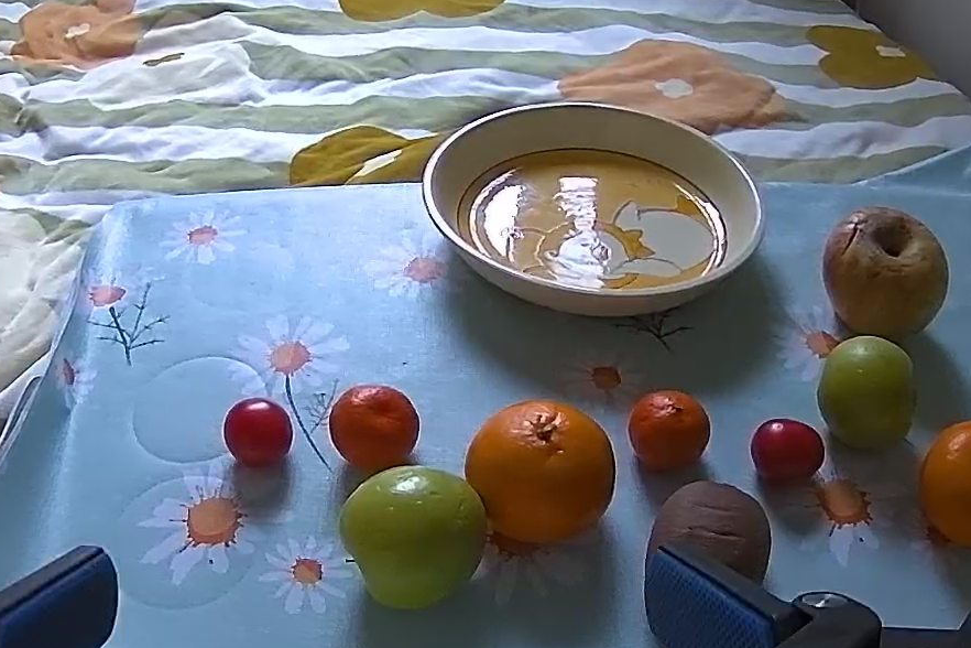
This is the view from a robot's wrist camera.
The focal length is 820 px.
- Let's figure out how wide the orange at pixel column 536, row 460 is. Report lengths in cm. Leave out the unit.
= 5.5
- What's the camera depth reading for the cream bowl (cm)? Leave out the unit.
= 50.6
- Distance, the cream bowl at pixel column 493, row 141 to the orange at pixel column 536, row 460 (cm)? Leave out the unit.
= 27.0
